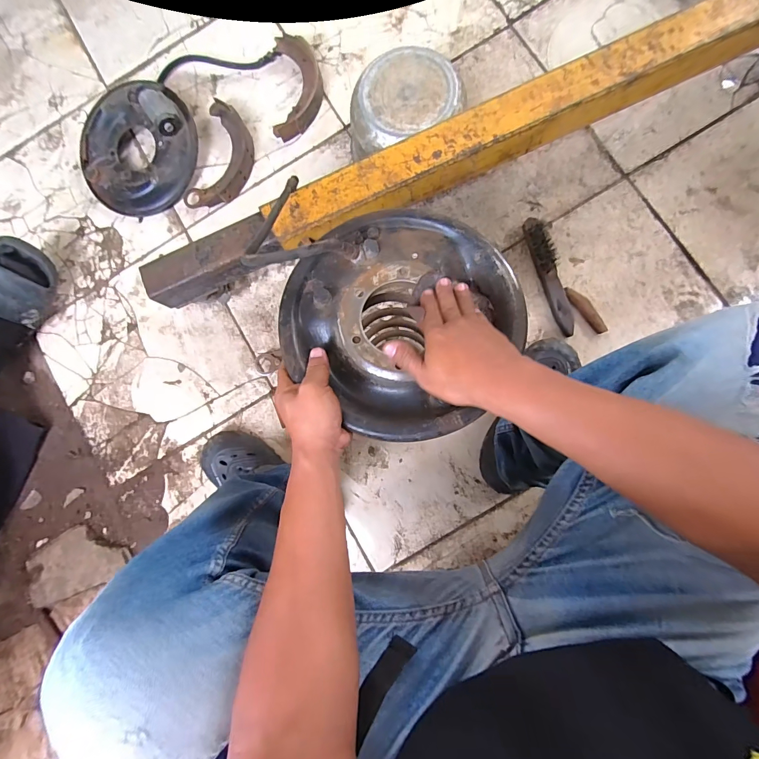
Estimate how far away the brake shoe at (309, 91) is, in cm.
77.7
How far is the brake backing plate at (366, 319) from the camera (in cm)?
41.1
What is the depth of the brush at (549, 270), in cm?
69.2
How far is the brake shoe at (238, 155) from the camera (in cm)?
78.5
